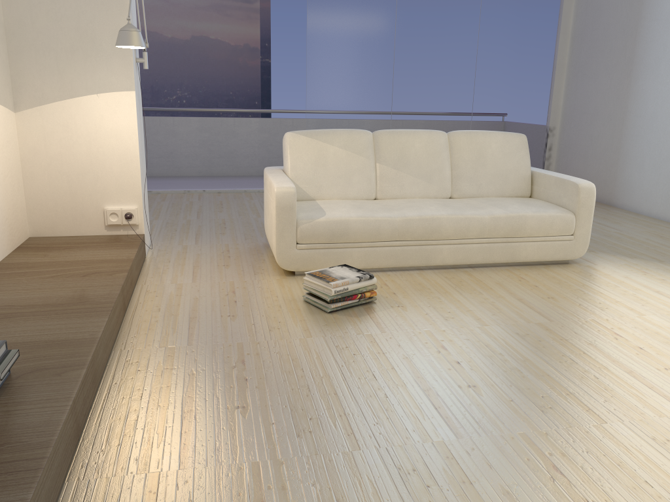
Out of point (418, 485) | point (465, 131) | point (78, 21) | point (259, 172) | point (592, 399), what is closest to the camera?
point (418, 485)

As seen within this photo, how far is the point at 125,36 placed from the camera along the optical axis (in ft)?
9.73

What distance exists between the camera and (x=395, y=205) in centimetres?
390

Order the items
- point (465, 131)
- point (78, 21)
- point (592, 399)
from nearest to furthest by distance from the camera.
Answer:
1. point (592, 399)
2. point (78, 21)
3. point (465, 131)

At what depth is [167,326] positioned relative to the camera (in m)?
2.79

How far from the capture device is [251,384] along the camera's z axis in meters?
2.26

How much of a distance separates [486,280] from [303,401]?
1849 millimetres

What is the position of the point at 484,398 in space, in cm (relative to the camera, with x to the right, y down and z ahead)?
(57, 56, 219)

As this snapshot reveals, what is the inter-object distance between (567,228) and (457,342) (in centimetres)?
167

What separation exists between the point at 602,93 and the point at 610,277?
339cm

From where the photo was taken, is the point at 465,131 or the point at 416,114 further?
the point at 416,114

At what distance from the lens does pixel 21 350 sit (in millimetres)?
2137

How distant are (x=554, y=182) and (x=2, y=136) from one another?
356 centimetres

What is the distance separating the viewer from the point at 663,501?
1.65 meters

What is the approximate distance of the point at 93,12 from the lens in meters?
3.49

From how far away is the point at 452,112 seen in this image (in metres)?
6.82

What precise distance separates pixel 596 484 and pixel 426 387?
70cm

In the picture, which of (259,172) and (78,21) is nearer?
(78,21)

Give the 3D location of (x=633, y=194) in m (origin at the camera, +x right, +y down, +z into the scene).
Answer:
(3.04, -0.58, 5.91)

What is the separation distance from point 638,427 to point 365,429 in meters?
0.96

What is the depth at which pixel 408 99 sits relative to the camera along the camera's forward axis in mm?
6670

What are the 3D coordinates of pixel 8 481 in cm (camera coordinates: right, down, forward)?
(-80, 57, 142)

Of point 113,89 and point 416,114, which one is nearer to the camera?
point 113,89
